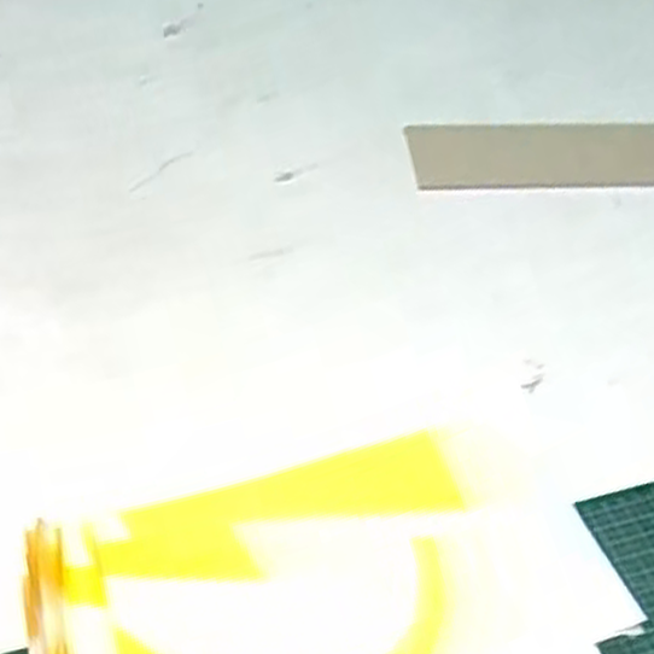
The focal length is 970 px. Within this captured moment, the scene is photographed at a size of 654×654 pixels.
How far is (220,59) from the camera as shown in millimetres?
878

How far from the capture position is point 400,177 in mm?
722

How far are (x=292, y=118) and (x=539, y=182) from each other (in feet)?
0.662

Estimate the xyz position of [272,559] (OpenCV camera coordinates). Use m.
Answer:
(-0.020, 0.088, 0.366)

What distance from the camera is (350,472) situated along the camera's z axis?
1.285 feet

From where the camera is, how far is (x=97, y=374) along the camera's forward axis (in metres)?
0.577

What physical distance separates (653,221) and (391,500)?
1.295ft

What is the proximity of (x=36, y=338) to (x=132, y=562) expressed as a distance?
0.269m

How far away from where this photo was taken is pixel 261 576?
36.2 cm

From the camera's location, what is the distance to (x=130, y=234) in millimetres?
700

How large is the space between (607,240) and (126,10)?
0.542m

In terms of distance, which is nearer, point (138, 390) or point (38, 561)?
point (38, 561)

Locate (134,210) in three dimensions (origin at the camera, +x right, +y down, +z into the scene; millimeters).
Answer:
(-137, -83, 719)

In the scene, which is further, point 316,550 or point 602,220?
point 602,220

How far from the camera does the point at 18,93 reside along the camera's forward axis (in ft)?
2.816

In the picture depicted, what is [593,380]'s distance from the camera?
22.25 inches

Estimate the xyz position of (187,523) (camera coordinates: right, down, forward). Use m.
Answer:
(-0.054, 0.076, 0.380)

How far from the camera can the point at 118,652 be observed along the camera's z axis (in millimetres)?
341

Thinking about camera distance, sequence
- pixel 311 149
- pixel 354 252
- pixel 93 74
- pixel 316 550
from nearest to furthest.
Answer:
pixel 316 550
pixel 354 252
pixel 311 149
pixel 93 74

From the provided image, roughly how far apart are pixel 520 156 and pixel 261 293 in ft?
0.798

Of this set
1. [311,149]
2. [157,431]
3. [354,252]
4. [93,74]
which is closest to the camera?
[157,431]

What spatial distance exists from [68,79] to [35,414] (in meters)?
0.413

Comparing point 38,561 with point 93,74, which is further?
point 93,74
